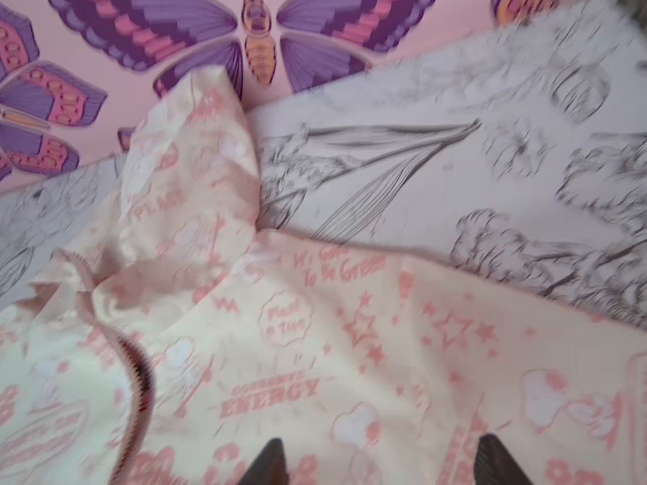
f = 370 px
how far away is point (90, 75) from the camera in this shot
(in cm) 46.2 cm.
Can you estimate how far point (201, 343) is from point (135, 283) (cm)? 6.8 cm.
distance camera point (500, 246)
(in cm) 25.8 cm.
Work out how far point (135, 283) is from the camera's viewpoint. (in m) 0.313 m.
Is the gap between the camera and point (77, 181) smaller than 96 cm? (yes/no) Yes.
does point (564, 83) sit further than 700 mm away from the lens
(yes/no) No.
